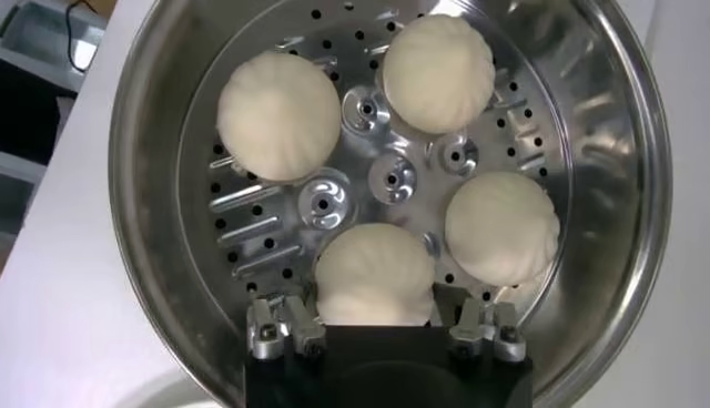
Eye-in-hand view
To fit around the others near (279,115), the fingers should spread 71 mm.
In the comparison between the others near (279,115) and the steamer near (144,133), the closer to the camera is the steamer.
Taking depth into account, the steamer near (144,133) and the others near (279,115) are 67 mm apart.
